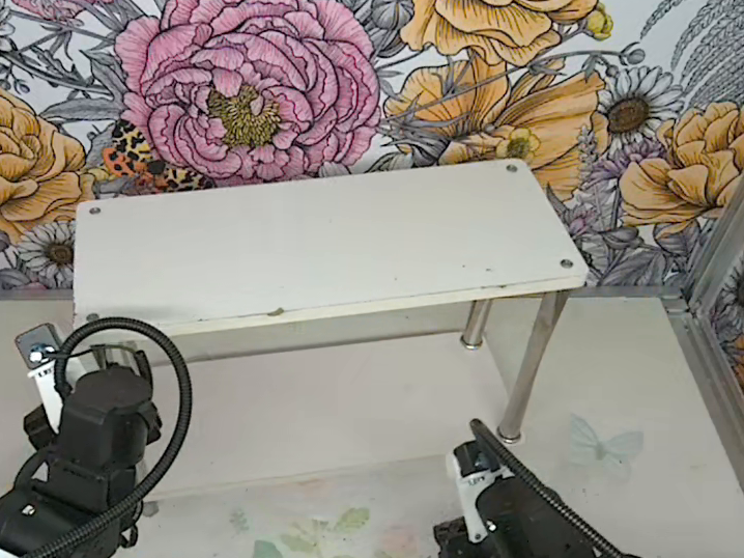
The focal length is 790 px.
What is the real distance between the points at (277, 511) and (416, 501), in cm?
17.8
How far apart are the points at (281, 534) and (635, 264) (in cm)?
72.7
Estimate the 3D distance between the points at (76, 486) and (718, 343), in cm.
106.6
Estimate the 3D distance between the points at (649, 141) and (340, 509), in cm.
65.3
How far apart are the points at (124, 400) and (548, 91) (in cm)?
73.8
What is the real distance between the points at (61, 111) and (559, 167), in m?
0.678
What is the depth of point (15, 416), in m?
1.082
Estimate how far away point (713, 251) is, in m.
1.200
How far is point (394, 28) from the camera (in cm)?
95.0
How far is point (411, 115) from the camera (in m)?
1.036
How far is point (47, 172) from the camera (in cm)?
109.7
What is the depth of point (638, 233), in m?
1.200
